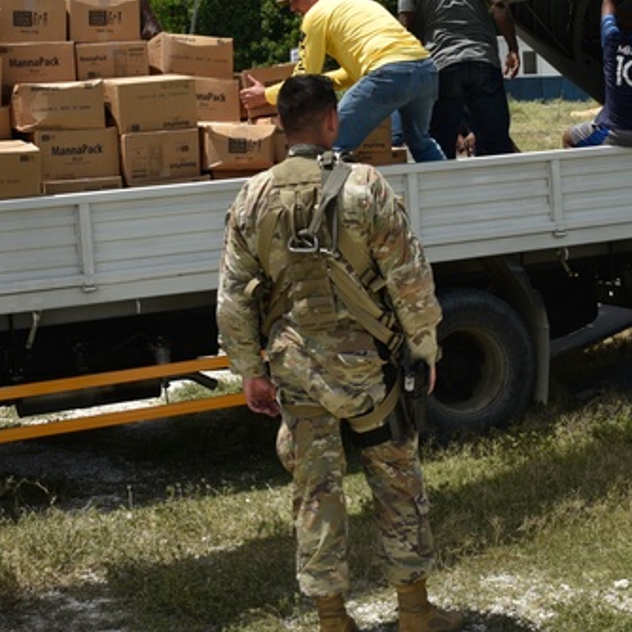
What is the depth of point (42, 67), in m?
6.473
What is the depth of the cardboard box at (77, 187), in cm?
616.4
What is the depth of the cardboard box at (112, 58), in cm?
660.9
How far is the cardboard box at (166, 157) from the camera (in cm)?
632.8
